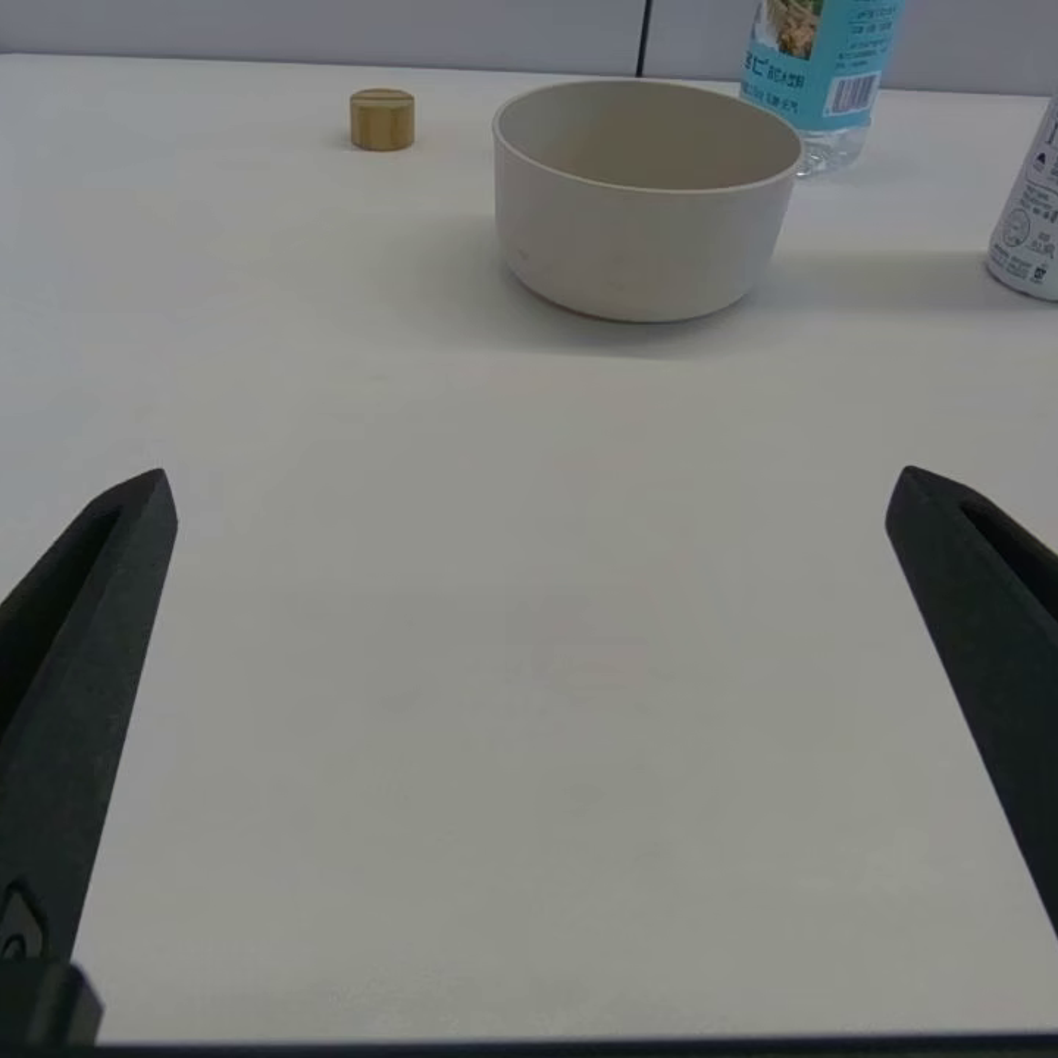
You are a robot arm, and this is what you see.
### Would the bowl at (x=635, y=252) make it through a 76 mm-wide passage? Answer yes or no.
no

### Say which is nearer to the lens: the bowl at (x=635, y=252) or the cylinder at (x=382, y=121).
Should be the bowl.

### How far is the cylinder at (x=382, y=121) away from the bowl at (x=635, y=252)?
About 20.0 cm, straight-line.

